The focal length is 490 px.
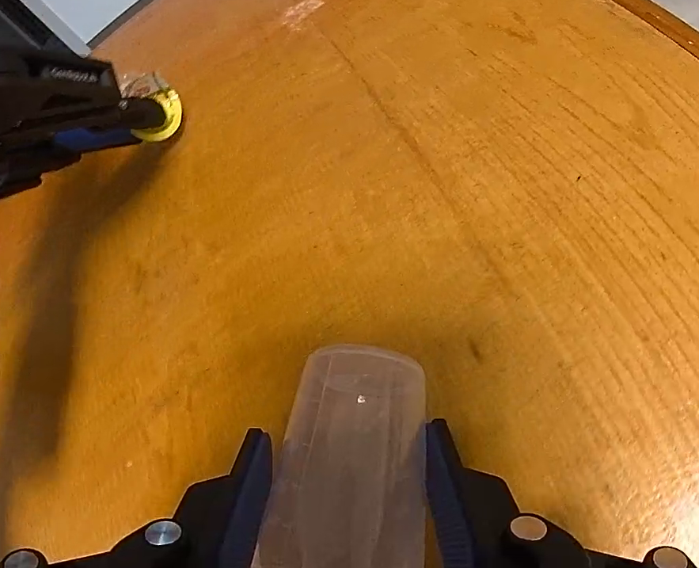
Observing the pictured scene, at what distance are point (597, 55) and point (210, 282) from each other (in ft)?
0.594

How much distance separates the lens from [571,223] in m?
0.137

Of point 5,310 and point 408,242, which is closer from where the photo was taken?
point 408,242

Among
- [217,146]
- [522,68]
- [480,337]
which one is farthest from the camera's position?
[217,146]

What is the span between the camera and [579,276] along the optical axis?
0.423 ft

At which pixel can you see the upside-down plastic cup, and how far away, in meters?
(347, 466), 0.111 meters

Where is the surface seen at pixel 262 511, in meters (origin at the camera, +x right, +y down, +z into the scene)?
(-0.019, 0.050, 0.099)

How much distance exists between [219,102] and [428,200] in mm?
151

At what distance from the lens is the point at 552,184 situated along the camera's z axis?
0.145 m

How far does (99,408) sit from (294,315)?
0.102m

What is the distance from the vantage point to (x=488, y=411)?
0.124 meters

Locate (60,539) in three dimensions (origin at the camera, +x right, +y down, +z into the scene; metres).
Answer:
(-0.127, 0.109, 0.164)

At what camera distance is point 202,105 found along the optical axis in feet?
0.851

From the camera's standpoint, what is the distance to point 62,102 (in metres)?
0.144

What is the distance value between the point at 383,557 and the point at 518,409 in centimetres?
5.2

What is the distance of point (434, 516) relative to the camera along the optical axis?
96 millimetres

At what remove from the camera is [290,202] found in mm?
191
